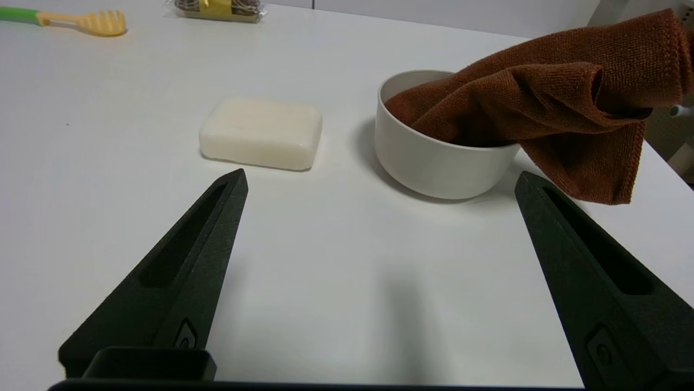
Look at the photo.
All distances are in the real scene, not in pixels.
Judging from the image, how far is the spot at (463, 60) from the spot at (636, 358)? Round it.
Roughly 20 inches.
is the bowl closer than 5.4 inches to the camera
No.
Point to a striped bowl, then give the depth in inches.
Not in frame.
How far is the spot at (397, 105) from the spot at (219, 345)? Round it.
Roughly 8 inches.
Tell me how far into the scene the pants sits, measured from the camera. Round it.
Not found.
